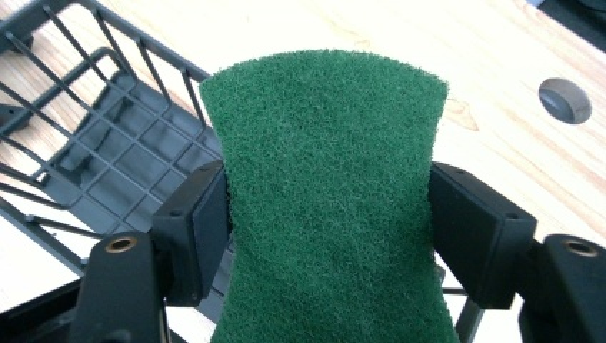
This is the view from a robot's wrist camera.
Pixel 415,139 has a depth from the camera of 8.2 cm.
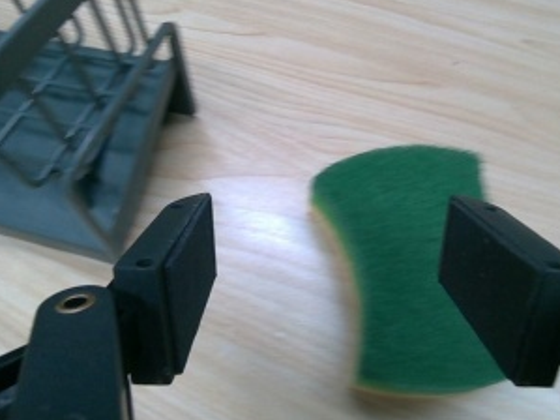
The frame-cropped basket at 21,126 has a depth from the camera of 18.7 cm.
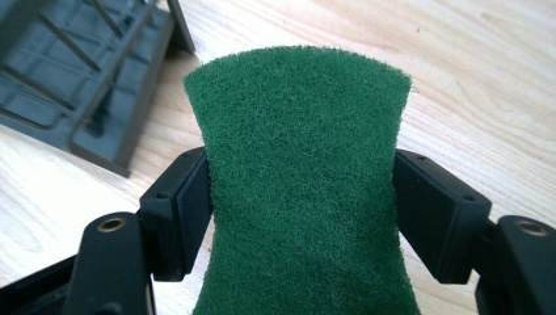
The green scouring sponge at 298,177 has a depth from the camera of 8.1 cm.
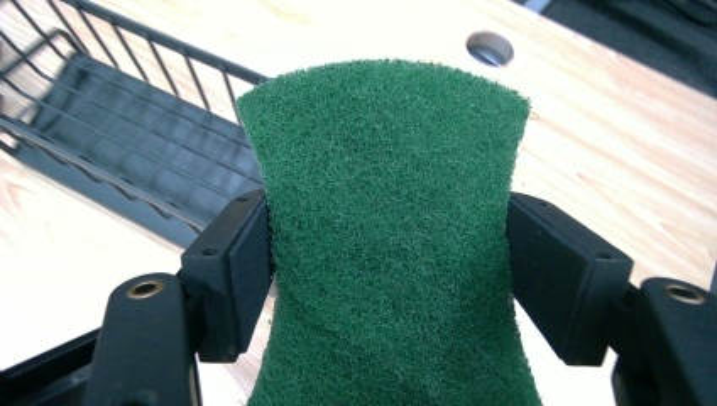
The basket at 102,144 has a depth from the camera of 26.9 cm.
